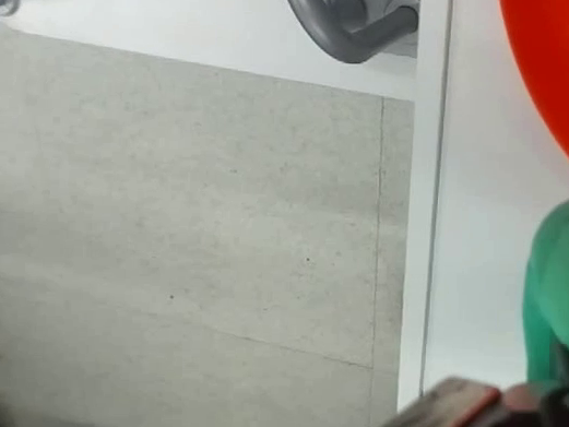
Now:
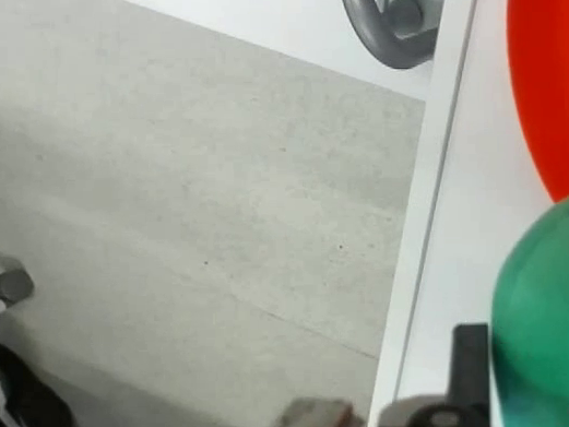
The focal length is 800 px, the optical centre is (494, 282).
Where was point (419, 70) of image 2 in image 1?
[372, 62]
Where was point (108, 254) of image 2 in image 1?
[69, 304]
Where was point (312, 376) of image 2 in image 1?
[299, 394]
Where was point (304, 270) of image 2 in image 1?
[274, 289]
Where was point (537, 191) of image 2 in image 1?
[541, 152]
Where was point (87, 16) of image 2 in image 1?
[10, 64]
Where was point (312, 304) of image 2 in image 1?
[288, 321]
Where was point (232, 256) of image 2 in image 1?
[197, 286]
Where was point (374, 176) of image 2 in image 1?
[330, 183]
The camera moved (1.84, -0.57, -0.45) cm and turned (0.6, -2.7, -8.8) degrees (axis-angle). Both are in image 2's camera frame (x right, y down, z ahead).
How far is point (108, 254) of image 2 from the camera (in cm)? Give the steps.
Same point in image 1: (69, 304)
Lens distortion: small
Corrected for the turn = (69, 304) rotated by (-0.6, 2.7, 8.8) degrees = (117, 251)
Shift in x = 117 - 108 = 9 px, too small to triangulate
Depth ≈ 151.1 cm
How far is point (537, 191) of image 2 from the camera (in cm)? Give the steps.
Same point in image 1: (541, 152)
Lens distortion: small
Corrected for the turn = (541, 152) rotated by (-0.6, 2.7, 8.8) degrees = (597, 172)
Shift in x = 597 - 537 = 60 px
Pixels from centre = 597 - 494 = 103 px
Depth = (focal length × move right - pixels from centre × move ahead) / shift = (800 × 1.84 - 103 × (-0.45)) / 60 = (1472 - (-46.35)) / 60 = 1518.35 / 60 = 25.3 cm
